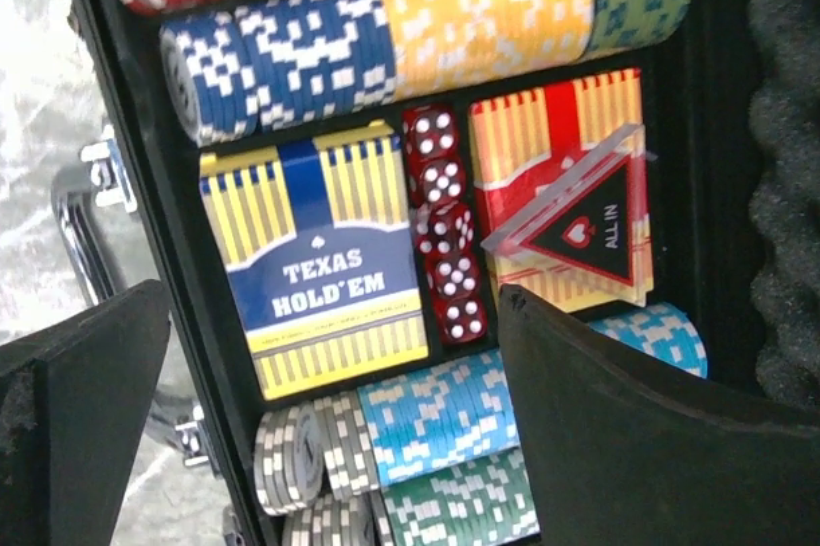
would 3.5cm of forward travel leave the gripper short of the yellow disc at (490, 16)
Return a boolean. True
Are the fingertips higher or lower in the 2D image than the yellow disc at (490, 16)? Lower
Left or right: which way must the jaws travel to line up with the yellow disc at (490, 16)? right
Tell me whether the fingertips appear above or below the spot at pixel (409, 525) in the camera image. Above
